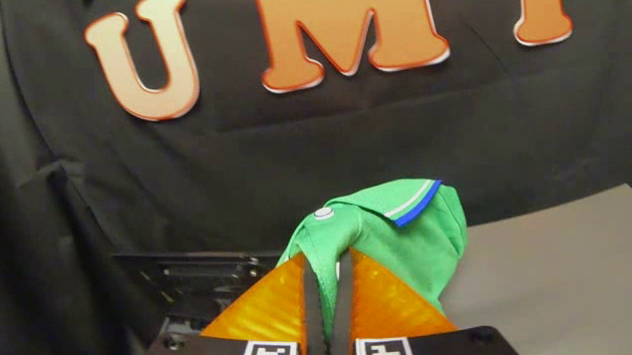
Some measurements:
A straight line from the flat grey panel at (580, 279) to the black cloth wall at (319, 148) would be 0.516 metres long.
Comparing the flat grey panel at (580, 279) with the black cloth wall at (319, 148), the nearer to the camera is the flat grey panel.
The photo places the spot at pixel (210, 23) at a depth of 0.523 metres.
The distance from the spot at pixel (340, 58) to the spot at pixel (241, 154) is 0.301 metres.
